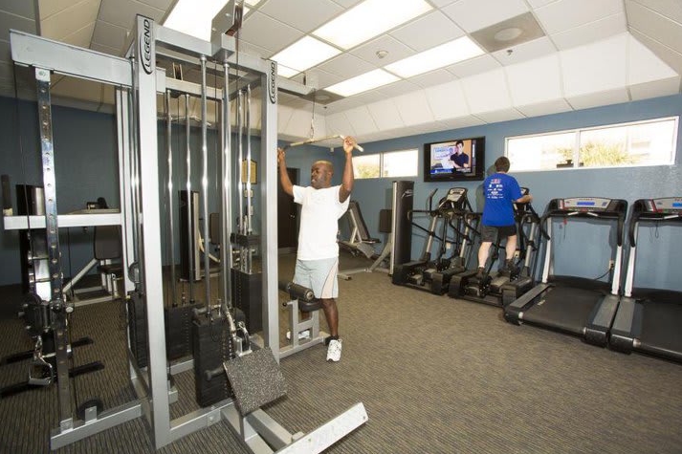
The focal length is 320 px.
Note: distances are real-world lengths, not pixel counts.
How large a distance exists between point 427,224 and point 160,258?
17.8ft

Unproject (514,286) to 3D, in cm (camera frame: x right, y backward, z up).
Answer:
(204, -371, -70)

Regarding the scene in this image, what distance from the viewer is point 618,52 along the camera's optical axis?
3466mm

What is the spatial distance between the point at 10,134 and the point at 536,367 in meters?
7.13

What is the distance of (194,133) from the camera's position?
6.01 metres

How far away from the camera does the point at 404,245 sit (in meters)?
5.58

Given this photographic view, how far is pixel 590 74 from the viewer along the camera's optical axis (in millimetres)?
3706

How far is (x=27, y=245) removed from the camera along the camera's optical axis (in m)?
3.47

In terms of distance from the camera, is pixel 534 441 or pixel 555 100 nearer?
pixel 534 441

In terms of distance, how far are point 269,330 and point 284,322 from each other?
140 centimetres

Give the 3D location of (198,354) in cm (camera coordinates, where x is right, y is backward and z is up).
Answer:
(-74, -164, -66)

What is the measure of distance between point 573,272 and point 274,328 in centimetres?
459

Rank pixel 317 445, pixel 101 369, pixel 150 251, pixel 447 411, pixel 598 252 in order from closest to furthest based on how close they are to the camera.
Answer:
pixel 317 445
pixel 150 251
pixel 447 411
pixel 101 369
pixel 598 252

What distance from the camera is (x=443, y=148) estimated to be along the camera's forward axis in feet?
19.1

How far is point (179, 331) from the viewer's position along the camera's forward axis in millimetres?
2055

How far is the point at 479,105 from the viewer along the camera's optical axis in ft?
15.4

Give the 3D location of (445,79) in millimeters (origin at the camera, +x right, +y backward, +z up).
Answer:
(1575, -4767, 2226)

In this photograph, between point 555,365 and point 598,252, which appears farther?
point 598,252

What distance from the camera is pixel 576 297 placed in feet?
11.8

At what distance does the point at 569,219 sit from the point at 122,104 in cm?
540

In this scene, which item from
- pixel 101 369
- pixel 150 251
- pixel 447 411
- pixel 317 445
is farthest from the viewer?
pixel 101 369

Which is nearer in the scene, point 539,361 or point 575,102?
point 539,361

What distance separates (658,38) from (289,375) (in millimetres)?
4448
